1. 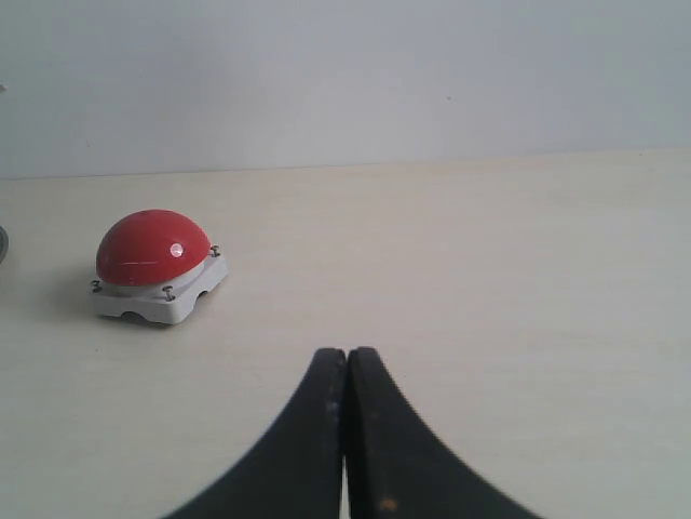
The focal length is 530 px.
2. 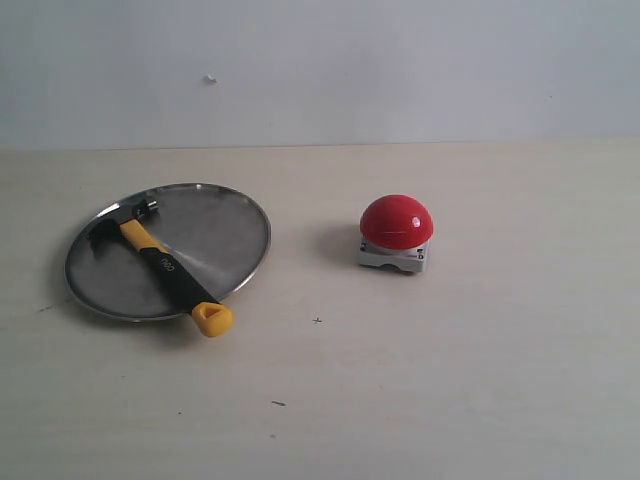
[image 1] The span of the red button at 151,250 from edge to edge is 104 millimetres.
